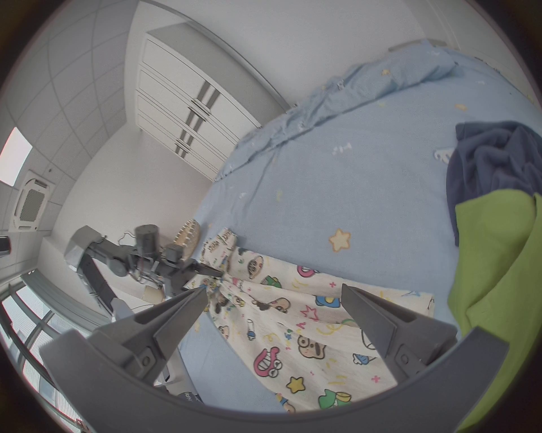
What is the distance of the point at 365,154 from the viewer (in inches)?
10.08

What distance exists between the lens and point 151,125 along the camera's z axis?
152.6 cm

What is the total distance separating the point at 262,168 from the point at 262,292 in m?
0.50

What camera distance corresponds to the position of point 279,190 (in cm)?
41.1

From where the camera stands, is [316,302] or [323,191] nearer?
[316,302]

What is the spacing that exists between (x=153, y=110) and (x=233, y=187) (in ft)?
5.89

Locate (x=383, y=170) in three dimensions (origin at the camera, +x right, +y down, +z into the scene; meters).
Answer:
(0.198, -0.080, 0.209)

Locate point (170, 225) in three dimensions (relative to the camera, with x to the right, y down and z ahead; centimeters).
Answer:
(-208.6, 17.1, 269.3)

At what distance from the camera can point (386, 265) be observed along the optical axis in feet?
0.47

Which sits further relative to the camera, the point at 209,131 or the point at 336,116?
the point at 209,131

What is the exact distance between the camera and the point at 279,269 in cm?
24.9

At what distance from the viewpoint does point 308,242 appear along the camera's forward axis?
0.25 m

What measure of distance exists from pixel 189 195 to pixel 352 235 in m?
3.08

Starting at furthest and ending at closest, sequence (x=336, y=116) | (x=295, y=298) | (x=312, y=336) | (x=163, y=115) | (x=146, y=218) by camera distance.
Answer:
(x=146, y=218) → (x=163, y=115) → (x=336, y=116) → (x=295, y=298) → (x=312, y=336)

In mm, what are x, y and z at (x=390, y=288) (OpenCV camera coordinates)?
(135, 81, 124)

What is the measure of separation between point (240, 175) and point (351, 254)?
746 mm

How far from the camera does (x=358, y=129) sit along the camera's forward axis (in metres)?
0.31

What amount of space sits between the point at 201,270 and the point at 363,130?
537mm

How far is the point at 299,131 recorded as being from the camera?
52.6cm

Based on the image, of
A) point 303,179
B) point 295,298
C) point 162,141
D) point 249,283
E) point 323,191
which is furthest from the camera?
point 162,141

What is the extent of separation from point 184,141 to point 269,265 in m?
2.16

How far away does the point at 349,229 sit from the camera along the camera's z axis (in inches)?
8.11

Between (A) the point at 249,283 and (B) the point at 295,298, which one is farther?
(A) the point at 249,283
